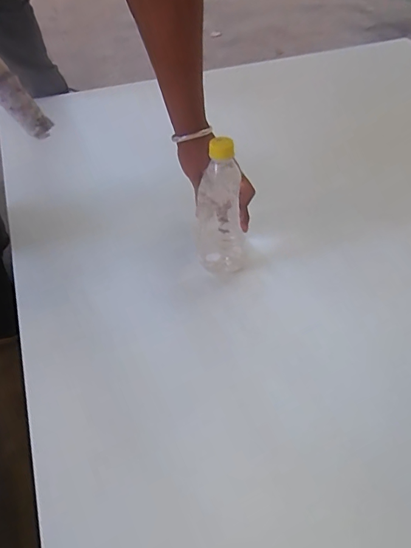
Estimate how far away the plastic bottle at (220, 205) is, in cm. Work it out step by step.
Edges: (215, 137), (223, 274)
Physical size ≈ 19.3 cm
Size in pixels = √((223 - 215)² + (274 - 137)²) = 137 px
Focal length ≈ 430 px
Depth = focal length · physical size / size in pixels = 430 · 19.3 / 137 = 60.6 cm
